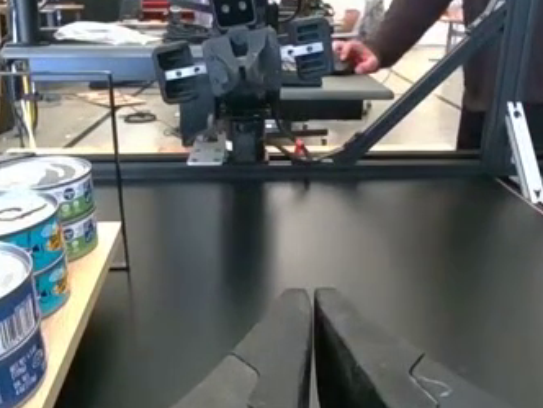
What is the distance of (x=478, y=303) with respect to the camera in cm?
45.6

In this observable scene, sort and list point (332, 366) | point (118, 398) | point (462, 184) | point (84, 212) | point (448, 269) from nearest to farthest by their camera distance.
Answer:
point (332, 366), point (118, 398), point (84, 212), point (448, 269), point (462, 184)

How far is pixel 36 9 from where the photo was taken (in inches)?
47.87

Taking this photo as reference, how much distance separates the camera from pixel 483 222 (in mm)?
628

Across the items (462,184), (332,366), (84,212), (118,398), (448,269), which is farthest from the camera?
(462,184)

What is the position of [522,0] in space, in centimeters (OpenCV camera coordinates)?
(32.7, -26.5, 69.8)

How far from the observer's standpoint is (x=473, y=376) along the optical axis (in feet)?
1.187

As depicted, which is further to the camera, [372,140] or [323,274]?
[372,140]

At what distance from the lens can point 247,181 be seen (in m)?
0.767

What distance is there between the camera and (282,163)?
79.9 centimetres

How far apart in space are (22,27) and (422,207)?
3.310ft

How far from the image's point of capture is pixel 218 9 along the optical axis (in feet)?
1.779

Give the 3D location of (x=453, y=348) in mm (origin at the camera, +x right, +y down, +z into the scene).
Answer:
(134, 106, 388)

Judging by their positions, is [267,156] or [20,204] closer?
[20,204]

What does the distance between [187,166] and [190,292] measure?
0.341 m

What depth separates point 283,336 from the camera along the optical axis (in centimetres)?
8.0

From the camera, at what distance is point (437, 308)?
1.468 feet

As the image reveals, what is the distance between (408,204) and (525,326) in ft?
0.927

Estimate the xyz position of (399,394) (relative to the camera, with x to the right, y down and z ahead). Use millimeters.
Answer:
(15, 23, 63)

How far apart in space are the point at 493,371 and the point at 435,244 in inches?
8.77

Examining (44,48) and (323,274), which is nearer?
(323,274)

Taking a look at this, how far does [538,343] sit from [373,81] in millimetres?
979

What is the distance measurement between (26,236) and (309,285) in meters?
0.255
